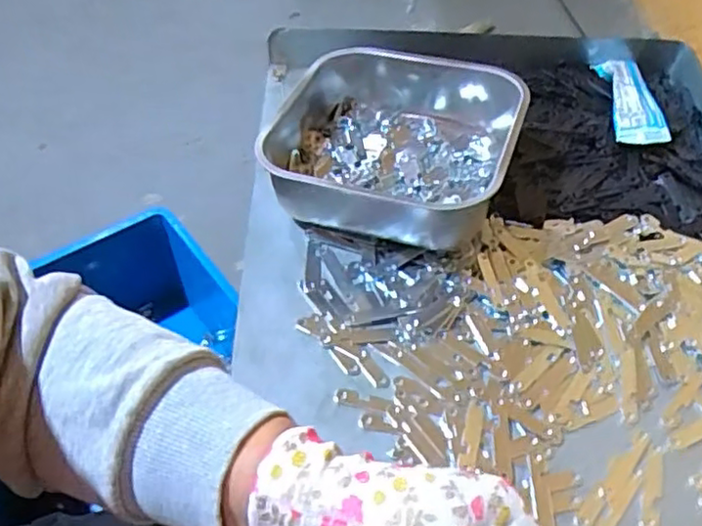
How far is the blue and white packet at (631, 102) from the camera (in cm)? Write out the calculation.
Endpoints: (617, 59), (646, 145)
True size ~ 8.0 cm
Size in pixels = sqrt((646 - 617)**2 + (145 - 59)**2) = 91 px
Focal length ~ 670 px
Depth = focal length * true size / size in pixels = 670 * 8.0 / 91 = 58.9 cm
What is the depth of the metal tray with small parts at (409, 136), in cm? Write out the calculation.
Endpoints: (262, 131), (502, 183)
True size ~ 19.2 cm
Size in pixels = sqrt((502 - 262)**2 + (183 - 131)**2) = 246 px
Depth = focal length * true size / size in pixels = 670 * 19.2 / 246 = 52.3 cm
